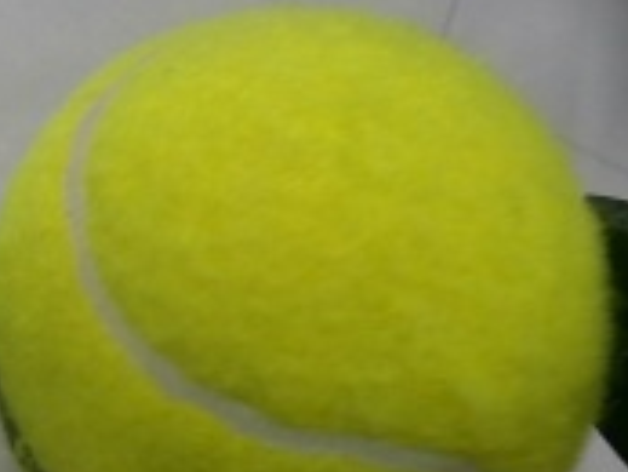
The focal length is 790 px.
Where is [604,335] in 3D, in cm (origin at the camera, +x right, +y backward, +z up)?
(2.4, -7.0, -0.9)

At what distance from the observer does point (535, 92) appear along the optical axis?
0.578 feet

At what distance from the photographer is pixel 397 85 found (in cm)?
7.0

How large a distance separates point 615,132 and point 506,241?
124mm

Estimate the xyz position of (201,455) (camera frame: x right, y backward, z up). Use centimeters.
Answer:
(-0.9, -6.0, -1.7)

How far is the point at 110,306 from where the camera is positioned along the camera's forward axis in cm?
6.2

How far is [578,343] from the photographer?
0.220ft

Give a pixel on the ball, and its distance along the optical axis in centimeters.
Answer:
(295, 317), 5.9 centimeters

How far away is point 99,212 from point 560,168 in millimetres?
39

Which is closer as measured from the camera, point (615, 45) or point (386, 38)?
point (386, 38)

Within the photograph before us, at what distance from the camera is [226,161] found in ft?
0.21

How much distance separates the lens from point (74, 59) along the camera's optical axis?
13.8 cm

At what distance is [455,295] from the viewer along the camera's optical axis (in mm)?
62

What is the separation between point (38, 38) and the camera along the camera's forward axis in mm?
137

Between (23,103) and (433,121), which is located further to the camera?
(23,103)

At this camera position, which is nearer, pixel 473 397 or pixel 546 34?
pixel 473 397

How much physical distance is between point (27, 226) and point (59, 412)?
16 millimetres
